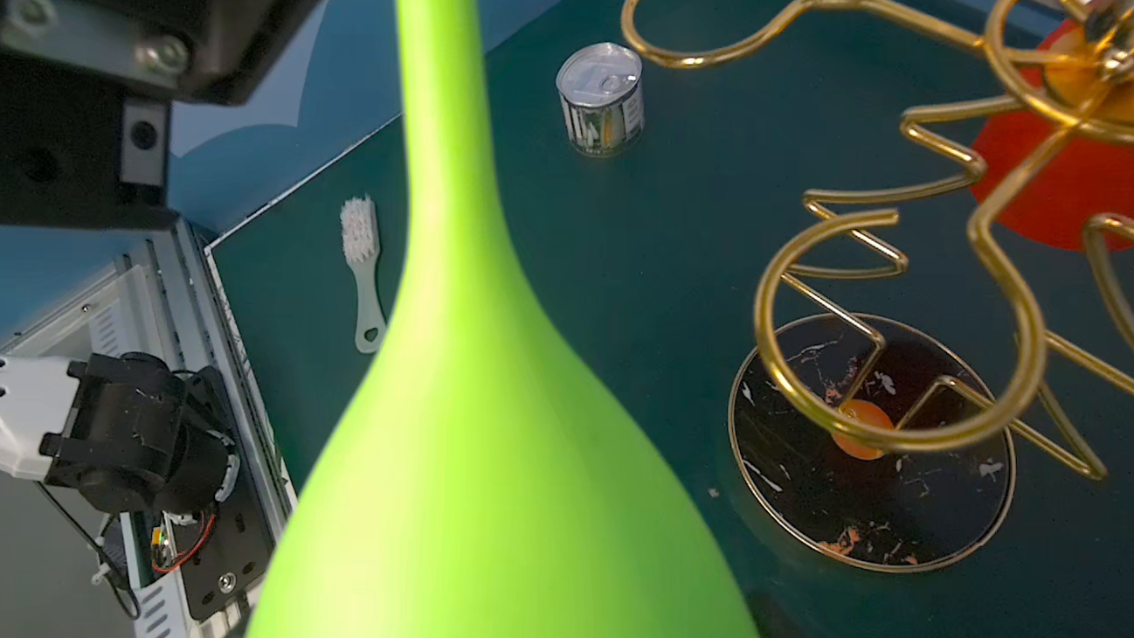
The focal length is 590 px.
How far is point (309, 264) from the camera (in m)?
0.60
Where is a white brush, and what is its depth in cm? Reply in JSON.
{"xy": [360, 234], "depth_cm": 58.5}
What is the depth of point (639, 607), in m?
0.06
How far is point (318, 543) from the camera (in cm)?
6.5
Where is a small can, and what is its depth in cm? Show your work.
Pixel: (598, 81)
Opposite edges: (563, 109), (640, 91)
Size in pixels = √((640 - 563)² + (109 - 91)²) = 79 px
True size ≈ 6.9 cm
Distance = focal length × true size / size in pixels = 590 × 6.9 / 79 = 51.5 cm
